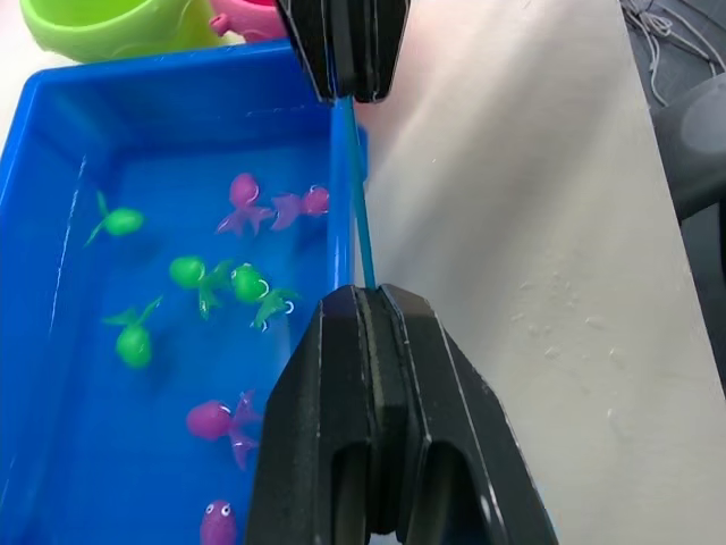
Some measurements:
Which is closer: pixel column 610, row 68, pixel column 127, row 383?
[A] pixel column 610, row 68 [B] pixel column 127, row 383
[B] pixel column 127, row 383

Which is closer: pixel column 597, row 116, pixel column 211, row 355?
[A] pixel column 597, row 116 [B] pixel column 211, row 355
[B] pixel column 211, row 355

i need the depth for pixel column 143, row 209
[A] 17.4 cm [B] 28.8 cm
[B] 28.8 cm

Need depth of pixel column 565, row 210 from the camera.
[A] 26.6 cm [B] 40.8 cm [C] 17.3 cm [D] 11.3 cm
[A] 26.6 cm

Give me the depth of pixel column 459, row 178.
[A] 14.7 cm [B] 7.6 cm [C] 28.6 cm [D] 55.6 cm
[C] 28.6 cm

Work out how far pixel column 459, row 178 is from pixel column 565, row 210.
[A] 3.1 cm [B] 6.7 cm [C] 2.1 cm [D] 4.5 cm
[B] 6.7 cm

